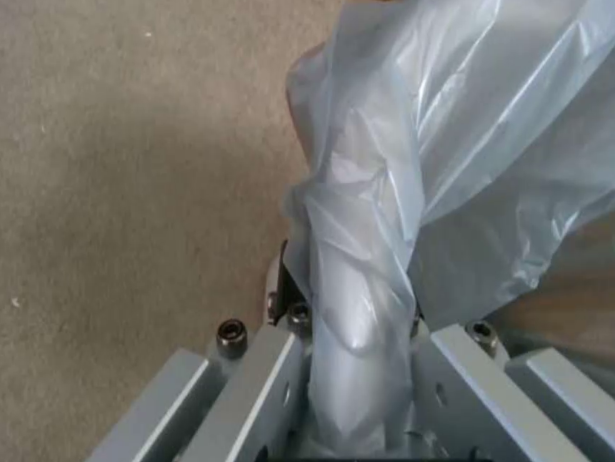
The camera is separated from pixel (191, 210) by 30 centimetres.
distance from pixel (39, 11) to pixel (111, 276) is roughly 17 centimetres
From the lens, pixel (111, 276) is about 27 centimetres away.
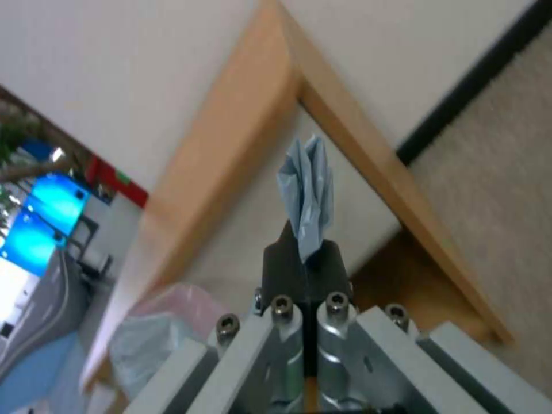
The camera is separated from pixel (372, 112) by 56 centimetres.
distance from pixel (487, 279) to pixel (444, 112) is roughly 27 centimetres
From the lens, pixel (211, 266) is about 26 centimetres away.
